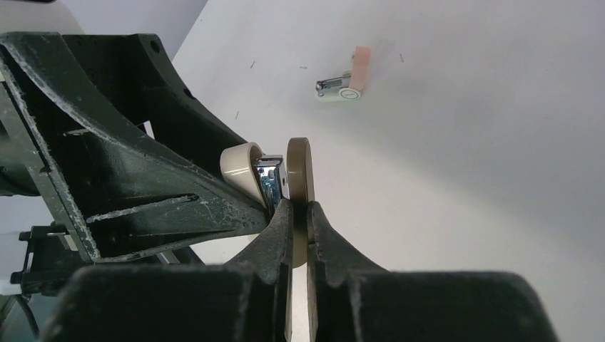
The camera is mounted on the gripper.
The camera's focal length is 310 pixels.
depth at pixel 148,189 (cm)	14.0
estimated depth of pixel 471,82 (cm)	30.3
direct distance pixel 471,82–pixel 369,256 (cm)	20.1
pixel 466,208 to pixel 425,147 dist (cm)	7.1
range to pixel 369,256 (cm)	30.5
